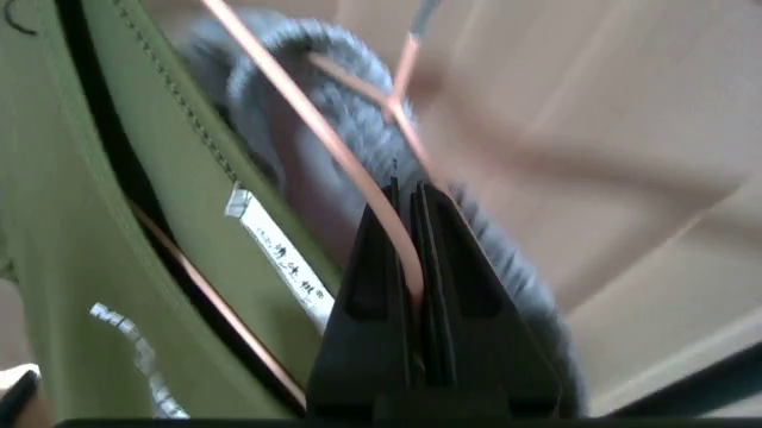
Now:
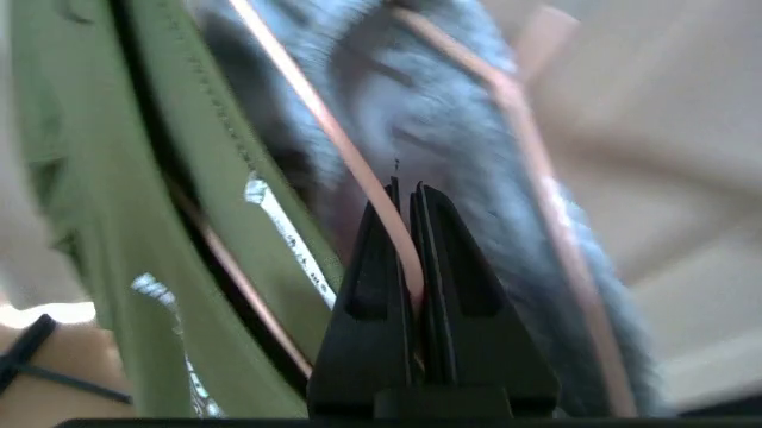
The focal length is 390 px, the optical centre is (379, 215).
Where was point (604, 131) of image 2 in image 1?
[530, 138]
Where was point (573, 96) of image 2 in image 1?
[496, 109]
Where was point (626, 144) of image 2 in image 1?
[552, 148]
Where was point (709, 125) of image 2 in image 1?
[618, 123]
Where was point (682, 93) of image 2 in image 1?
[589, 96]
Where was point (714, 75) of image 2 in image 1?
[612, 78]
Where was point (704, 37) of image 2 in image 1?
[594, 46]
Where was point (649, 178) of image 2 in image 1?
[579, 178]
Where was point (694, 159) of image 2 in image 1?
[614, 156]
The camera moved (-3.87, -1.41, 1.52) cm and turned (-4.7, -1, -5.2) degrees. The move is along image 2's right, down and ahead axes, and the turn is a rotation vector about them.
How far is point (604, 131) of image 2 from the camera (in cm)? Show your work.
Match in image 1: (530, 138)
Lens distortion: small
Without the rotation = (530, 138) rotated by (4.7, 1, 5.2) degrees = (549, 118)
Parallax in x = 549 - 604 = -55 px
Pixels from centre = 549 - 379 = 170 px
Depth = (focal length · move right - pixels from centre · move ahead) / parallax = (390 · (-3.87) - 170 · 1.52) / (-55) = (-1509.3 - 258.4) / (-55) = -1767.7 / (-55) = 32.1 cm
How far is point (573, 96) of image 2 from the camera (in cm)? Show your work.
Match in image 1: (496, 109)
Lens distortion: small
Without the rotation = (496, 109) rotated by (4.7, 1, 5.2) degrees = (517, 85)
Parallax in x = 517 - 573 = -56 px
Pixels from centre = 517 - 379 = 138 px
Depth = (focal length · move right - pixels from centre · move ahead) / parallax = (390 · (-3.87) - 138 · 1.52) / (-56) = (-1509.3 - 209.76) / (-56) = -1719.06 / (-56) = 30.7 cm
